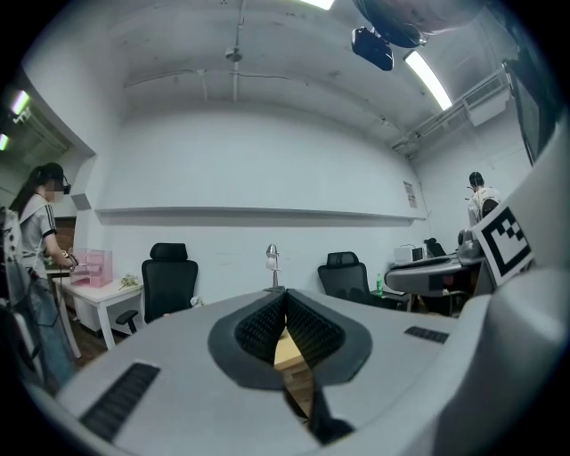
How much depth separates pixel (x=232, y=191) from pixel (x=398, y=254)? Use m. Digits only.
0.37

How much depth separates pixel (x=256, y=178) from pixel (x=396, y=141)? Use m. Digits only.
0.86

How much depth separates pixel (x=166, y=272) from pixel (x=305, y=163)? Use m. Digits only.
0.57

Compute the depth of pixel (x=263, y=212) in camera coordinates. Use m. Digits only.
1.36

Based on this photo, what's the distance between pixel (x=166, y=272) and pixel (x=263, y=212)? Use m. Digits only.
1.06

